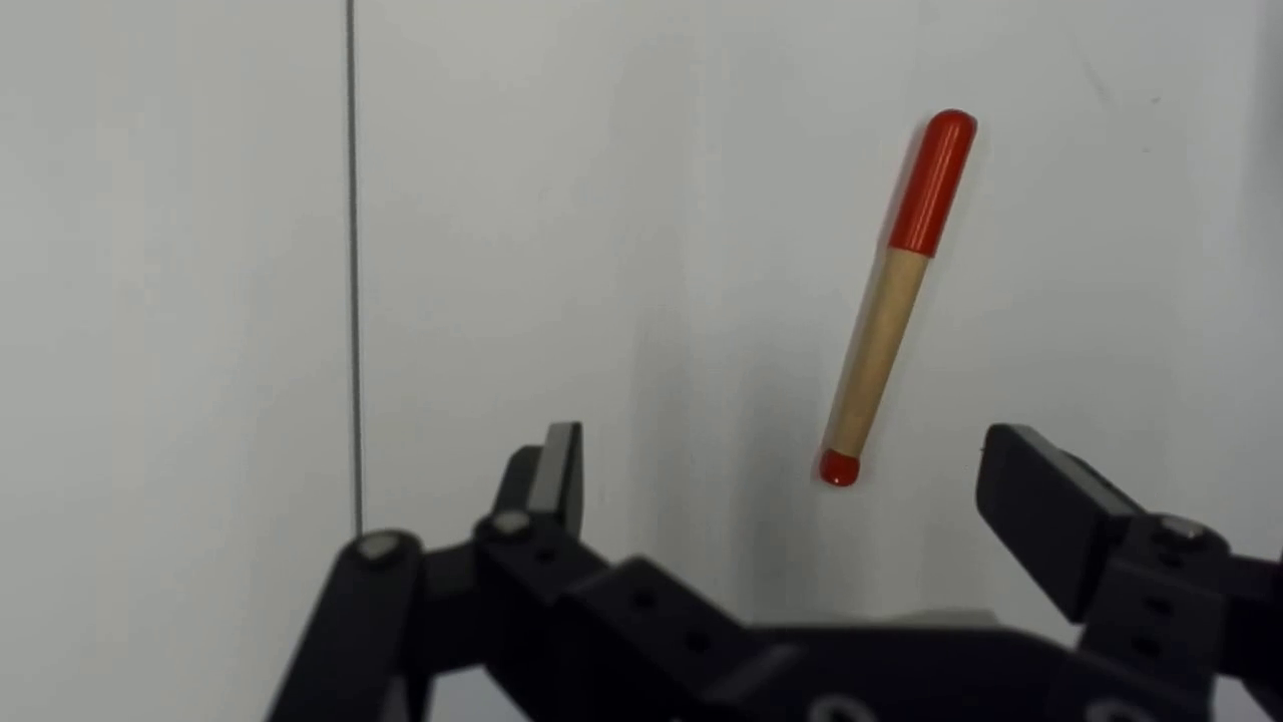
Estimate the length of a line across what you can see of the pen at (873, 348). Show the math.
True size ≈ 13.2 cm
Opposite edges: (829, 482), (952, 111)
Apparent size = sqrt((952 - 829)^2 + (482 - 111)^2) = 391 px
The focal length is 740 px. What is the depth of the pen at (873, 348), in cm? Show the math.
Distance = focal length * true size / apparent size = 740 * 13.2 / 391 = 25.0 cm
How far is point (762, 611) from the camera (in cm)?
27.9
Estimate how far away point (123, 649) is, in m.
0.294
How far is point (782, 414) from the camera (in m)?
0.271
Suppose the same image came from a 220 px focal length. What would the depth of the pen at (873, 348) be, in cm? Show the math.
Distance = focal length * true size / apparent size = 220 * 13.2 / 391 = 7.4 cm
